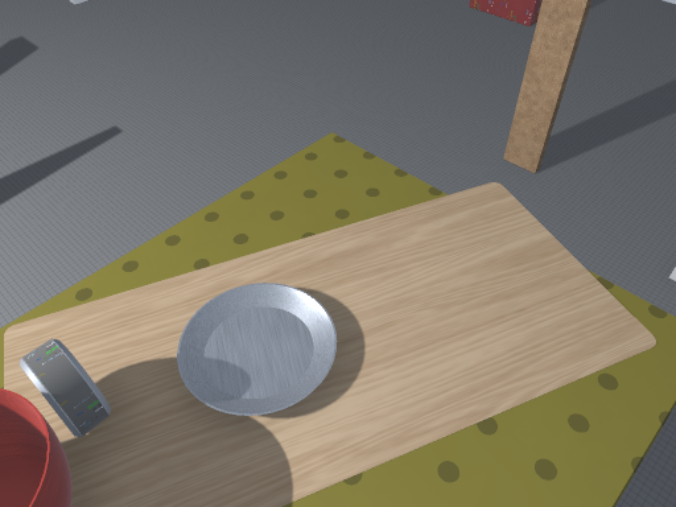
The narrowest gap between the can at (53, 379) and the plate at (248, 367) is 65 mm.
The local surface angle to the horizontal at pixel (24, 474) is 0 degrees.
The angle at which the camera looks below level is 46 degrees.
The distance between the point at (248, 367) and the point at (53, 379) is 171 mm.
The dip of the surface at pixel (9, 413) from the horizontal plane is 84 degrees.
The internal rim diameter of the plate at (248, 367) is 152 mm.
